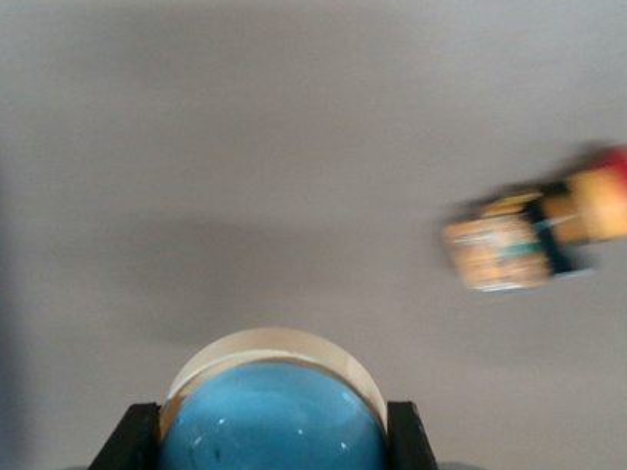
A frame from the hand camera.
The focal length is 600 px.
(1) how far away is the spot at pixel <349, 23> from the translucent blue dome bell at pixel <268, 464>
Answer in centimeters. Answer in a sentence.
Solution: My estimate is 17.5 centimeters.
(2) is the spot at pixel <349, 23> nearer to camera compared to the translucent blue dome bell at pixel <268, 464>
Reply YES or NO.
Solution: NO
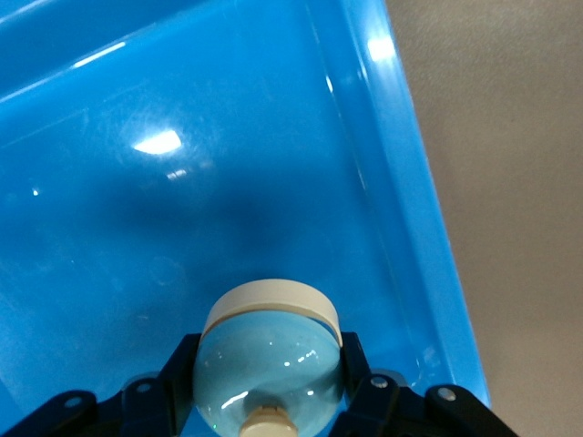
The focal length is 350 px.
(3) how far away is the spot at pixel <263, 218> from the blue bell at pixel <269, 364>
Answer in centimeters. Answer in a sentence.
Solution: My estimate is 7.8 centimeters.
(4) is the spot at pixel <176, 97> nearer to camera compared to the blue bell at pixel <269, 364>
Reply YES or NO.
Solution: NO
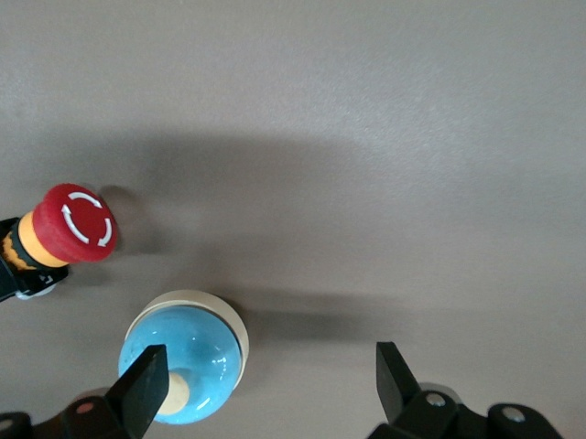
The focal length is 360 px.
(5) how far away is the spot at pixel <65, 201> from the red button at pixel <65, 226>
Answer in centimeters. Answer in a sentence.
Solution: My estimate is 1.2 centimeters.
